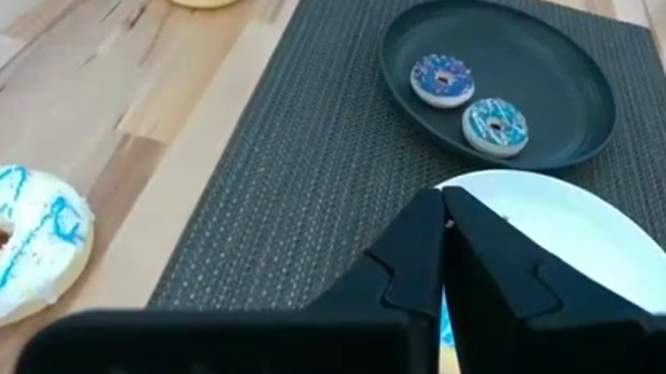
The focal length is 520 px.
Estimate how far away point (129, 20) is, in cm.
40.9
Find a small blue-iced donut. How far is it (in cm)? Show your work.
Position in the image: (442, 76)
Opposite edges: (410, 81), (473, 81)
Apparent span = 473 − 410 = 63 px
True span ≈ 4.9 cm
Distance from the camera = focal length × true span / apparent span = 520 × 4.9 / 63 = 40.4 cm
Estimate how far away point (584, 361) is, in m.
0.04
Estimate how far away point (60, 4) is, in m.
0.41
